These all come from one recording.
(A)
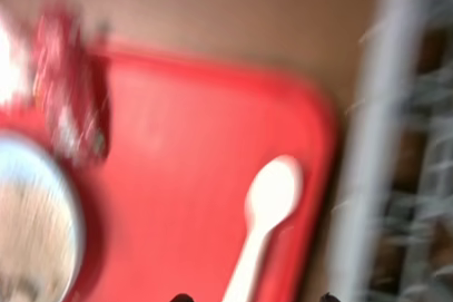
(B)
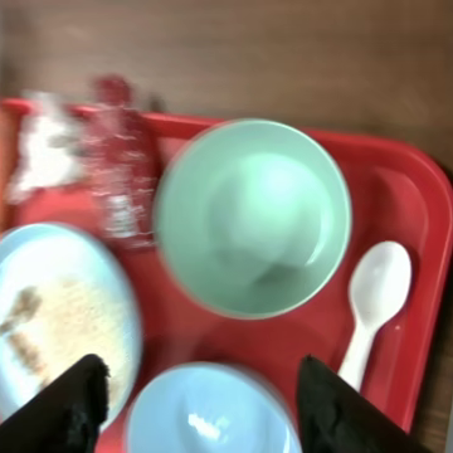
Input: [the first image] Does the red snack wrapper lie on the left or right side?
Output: left
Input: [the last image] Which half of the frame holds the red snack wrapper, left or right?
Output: left
